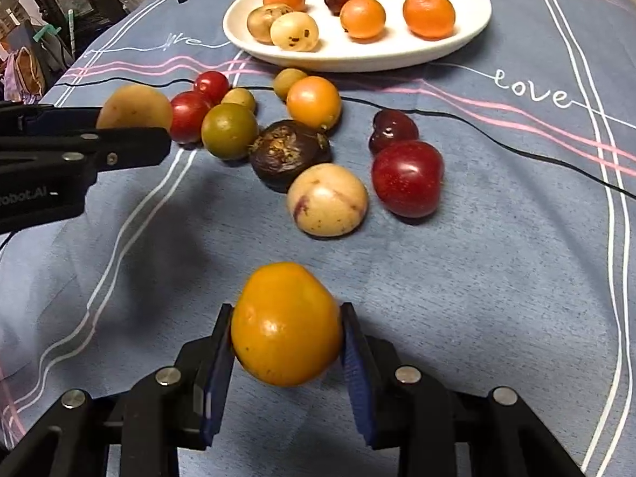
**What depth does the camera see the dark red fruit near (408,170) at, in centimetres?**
The dark red fruit near (408,170) sits about 14.8 centimetres away.

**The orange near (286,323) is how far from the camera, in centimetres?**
It's roughly 9.7 centimetres from the lens.

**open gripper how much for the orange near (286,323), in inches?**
1.5 inches wide.

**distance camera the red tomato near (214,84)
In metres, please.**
Roughly 0.242 metres.

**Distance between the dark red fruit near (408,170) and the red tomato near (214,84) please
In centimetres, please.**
They're about 17.3 centimetres apart.

